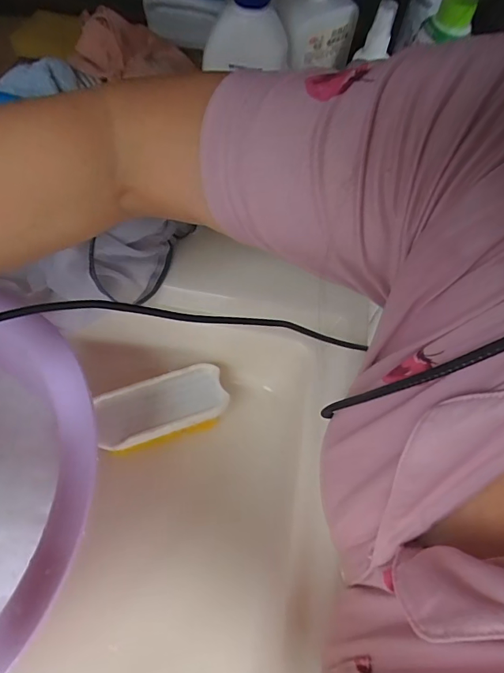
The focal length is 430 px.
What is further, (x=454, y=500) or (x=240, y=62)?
(x=240, y=62)

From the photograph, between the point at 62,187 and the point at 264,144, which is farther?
the point at 62,187

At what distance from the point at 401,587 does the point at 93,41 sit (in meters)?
0.57

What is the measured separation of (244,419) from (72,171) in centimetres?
30.2

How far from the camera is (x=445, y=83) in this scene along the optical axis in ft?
0.55

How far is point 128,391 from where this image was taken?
0.42 metres

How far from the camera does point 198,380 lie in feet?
1.42

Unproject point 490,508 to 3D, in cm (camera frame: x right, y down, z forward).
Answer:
(10.1, 7.3, 18.2)

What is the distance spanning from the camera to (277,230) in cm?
21.4

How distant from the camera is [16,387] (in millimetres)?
402

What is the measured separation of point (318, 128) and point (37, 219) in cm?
15.1

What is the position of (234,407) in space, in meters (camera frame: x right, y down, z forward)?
(-0.019, 0.076, 0.458)

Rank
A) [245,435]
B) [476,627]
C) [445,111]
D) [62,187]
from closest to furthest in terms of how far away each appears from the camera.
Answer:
[476,627]
[445,111]
[62,187]
[245,435]

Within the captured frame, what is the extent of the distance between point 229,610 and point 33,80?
56.3 cm

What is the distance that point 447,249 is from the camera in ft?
0.57

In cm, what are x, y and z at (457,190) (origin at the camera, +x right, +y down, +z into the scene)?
(8.0, -5.7, 16.8)

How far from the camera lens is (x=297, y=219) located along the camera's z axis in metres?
0.21

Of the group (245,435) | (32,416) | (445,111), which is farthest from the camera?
(245,435)

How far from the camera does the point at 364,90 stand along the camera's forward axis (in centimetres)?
18.5

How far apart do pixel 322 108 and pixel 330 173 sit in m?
0.03

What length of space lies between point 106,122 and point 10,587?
0.34 meters

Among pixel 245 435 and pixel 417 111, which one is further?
pixel 245 435

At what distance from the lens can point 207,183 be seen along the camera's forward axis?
212 mm
